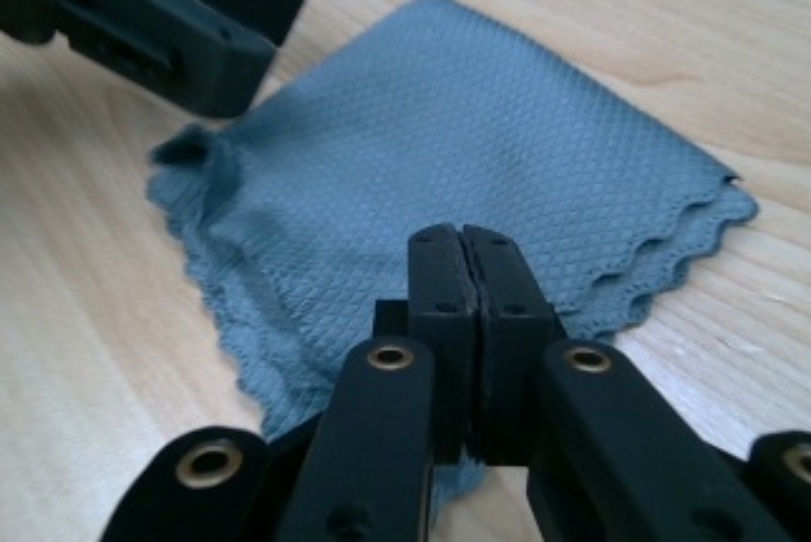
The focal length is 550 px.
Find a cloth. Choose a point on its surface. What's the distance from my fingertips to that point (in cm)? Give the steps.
Where the fingertips would meet: at (455, 286), depth ≈ 11.2 cm
Cloth: at (442, 127), depth ≈ 15.8 cm
Forward = object depth − fingertip depth = 15.8 − 11.2 = 4.6 cm
Right of the fingertips ≈ 0.0 cm
Down from the fingertips ≈ -4.3 cm
Straight-line distance = √(forward² + right² + down²) = √(4.6² + 0.0² + (-4.3)²) = 6.3 cm
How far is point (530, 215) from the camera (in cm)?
12.6
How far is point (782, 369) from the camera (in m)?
0.116
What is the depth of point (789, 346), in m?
0.118
